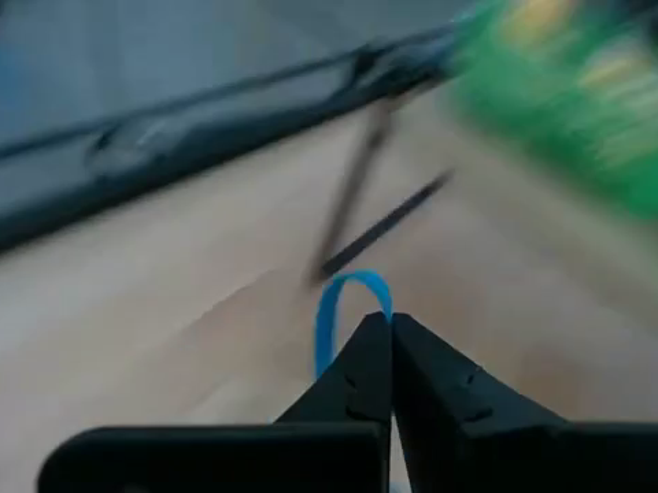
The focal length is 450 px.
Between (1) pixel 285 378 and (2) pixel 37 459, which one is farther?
(1) pixel 285 378

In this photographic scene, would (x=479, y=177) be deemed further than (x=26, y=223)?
No

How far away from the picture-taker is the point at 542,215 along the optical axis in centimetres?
21.9

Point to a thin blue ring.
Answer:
[347,304]

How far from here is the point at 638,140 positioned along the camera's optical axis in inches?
8.17

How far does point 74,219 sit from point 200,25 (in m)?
2.411

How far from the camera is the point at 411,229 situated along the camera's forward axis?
1.350 ft

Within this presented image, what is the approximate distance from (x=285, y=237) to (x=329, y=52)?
2.412 m

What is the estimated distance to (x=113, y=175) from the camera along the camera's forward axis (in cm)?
34.4

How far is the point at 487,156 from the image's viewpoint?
0.800ft

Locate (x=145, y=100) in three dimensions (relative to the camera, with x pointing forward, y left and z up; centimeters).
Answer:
(182.0, 73.6, 58.9)

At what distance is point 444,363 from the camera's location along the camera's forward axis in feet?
0.250

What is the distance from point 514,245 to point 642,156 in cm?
23.0

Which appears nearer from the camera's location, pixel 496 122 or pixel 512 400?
pixel 512 400

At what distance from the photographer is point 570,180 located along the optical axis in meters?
0.242

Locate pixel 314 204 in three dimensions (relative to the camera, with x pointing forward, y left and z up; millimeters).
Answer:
(400, 12, 37)

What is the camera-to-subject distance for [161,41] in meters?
2.168

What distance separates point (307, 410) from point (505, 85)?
0.225 m
